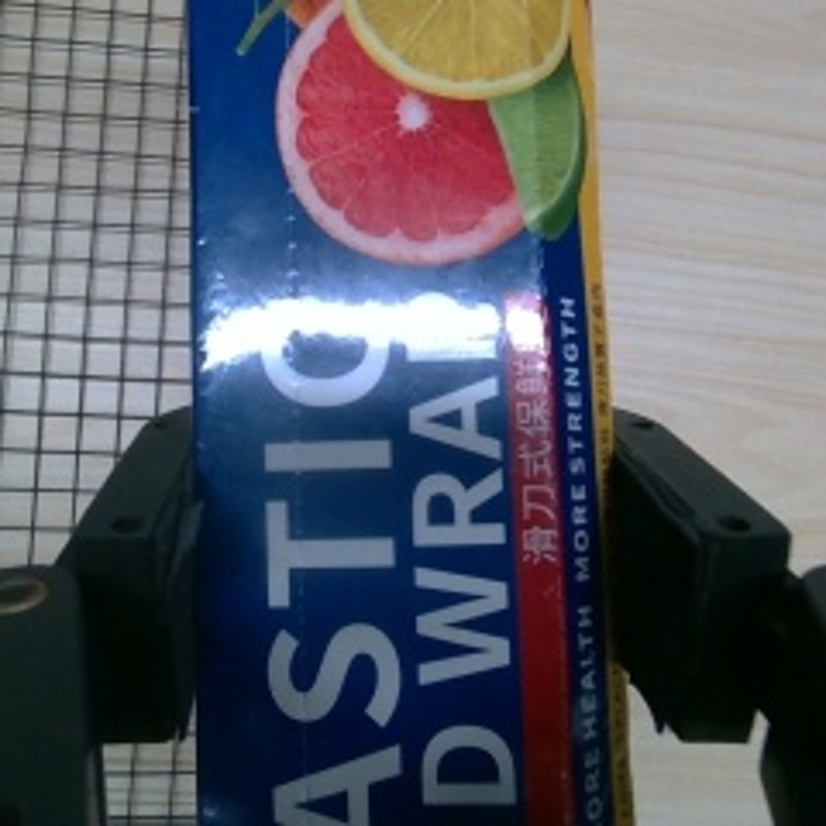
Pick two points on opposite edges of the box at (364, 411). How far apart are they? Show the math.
True span: about 4.3 cm
Opposite edges: (197, 413), (607, 409)
Apparent span = sqrt((607 - 197)^2 + (413 - 409)^2) = 410 px
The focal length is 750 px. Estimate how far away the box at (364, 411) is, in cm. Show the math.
Depth = focal length * true span / apparent span = 750 * 4.3 / 410 = 7.9 cm
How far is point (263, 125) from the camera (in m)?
0.081
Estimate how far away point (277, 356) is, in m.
0.078
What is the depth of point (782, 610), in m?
0.067
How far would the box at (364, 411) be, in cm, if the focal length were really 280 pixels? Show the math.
Depth = focal length * true span / apparent span = 280 * 4.3 / 410 = 2.9 cm
